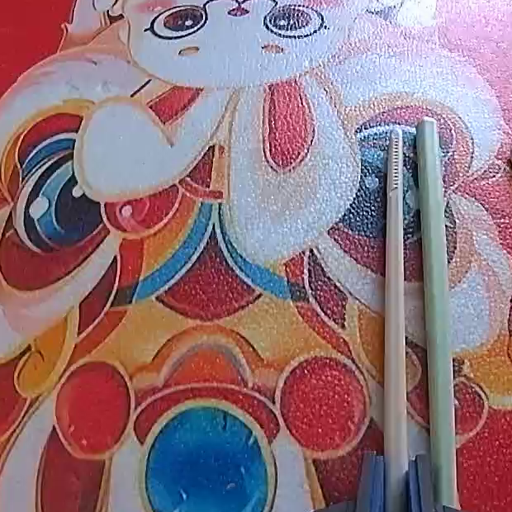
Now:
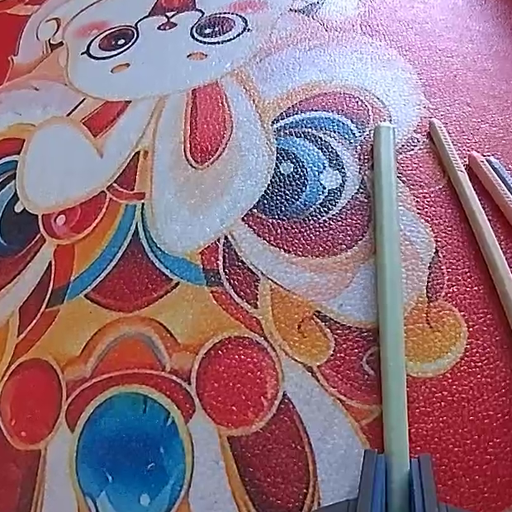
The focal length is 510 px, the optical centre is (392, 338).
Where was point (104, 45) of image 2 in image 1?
[170, 24]
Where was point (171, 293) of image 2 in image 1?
[253, 304]
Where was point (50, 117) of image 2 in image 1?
[112, 96]
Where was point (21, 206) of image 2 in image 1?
[80, 191]
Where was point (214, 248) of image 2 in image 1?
[299, 260]
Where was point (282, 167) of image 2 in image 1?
[367, 180]
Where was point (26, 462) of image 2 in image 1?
[87, 472]
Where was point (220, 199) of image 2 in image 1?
[303, 208]
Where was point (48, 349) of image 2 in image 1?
[114, 352]
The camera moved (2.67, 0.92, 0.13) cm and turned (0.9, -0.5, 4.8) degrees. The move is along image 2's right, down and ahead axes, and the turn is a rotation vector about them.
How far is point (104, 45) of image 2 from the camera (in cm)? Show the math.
In image 1: (170, 24)
Lens distortion: too large to triangulate
Estimated depth ≈ 18.3 cm
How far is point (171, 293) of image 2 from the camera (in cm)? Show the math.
In image 1: (253, 304)
Lens distortion: too large to triangulate
Estimated depth ≈ 14.1 cm
